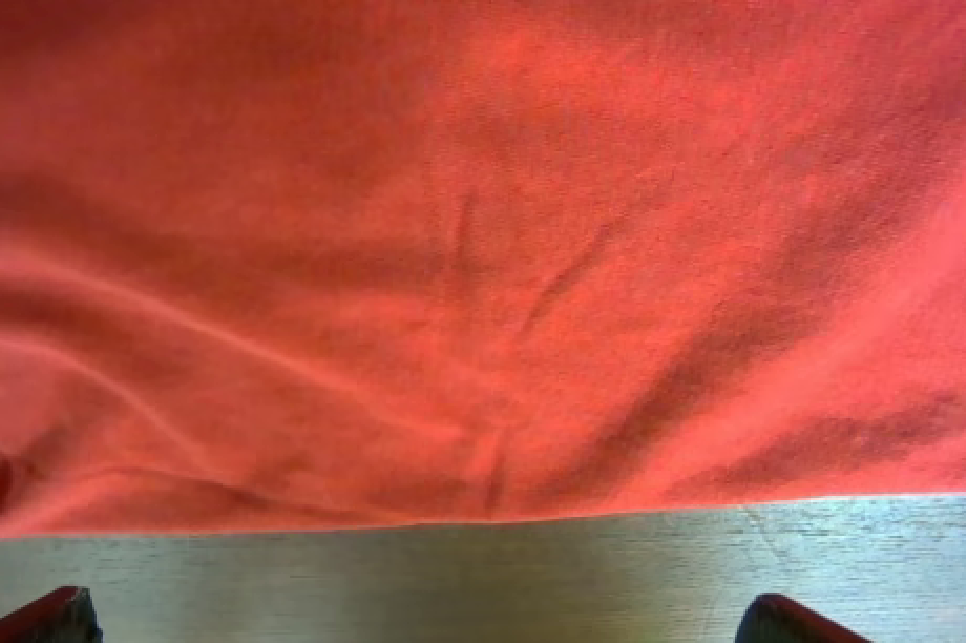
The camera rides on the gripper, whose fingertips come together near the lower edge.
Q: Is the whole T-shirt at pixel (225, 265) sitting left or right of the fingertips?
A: Left, as far as I can tell.
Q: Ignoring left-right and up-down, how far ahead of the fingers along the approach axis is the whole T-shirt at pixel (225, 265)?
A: Around 0.104 metres to go.
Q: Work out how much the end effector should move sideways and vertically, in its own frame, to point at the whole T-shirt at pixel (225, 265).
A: It's 0.051 metres left and 0.023 metres up in the gripper's frame.
